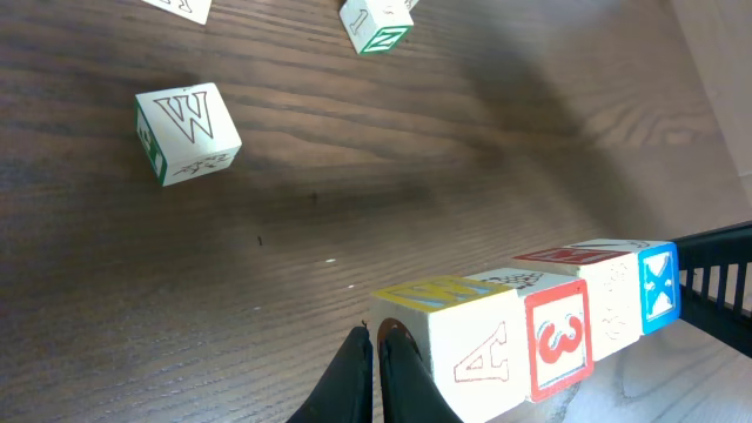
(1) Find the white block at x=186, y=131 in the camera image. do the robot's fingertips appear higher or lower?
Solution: lower
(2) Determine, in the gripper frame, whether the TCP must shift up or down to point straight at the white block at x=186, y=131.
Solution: up
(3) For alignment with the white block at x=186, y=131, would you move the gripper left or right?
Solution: left
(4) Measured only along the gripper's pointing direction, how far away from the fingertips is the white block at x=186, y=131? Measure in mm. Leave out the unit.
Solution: 76
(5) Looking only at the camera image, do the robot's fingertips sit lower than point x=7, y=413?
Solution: no
